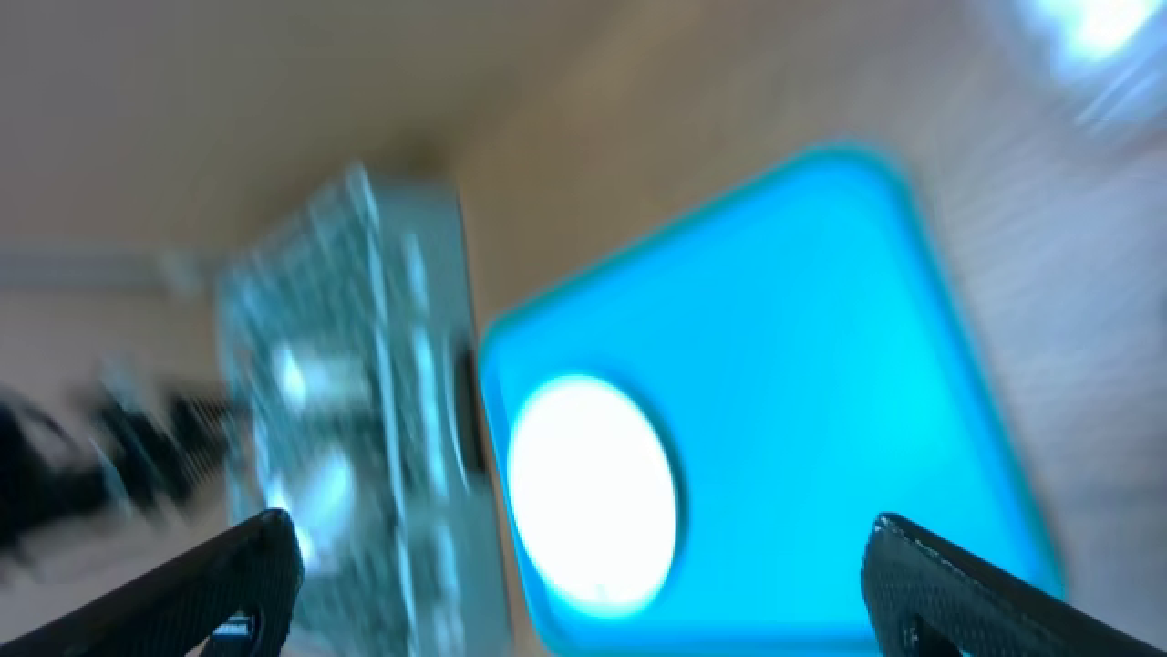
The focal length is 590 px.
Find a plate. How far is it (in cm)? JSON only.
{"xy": [588, 490], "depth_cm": 51.2}
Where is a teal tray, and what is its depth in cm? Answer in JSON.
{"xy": [784, 365], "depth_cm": 39.7}
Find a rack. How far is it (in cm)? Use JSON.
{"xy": [347, 420], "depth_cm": 64.3}
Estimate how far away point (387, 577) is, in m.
0.583
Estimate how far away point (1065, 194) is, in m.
0.299
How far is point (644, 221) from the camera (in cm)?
48.5
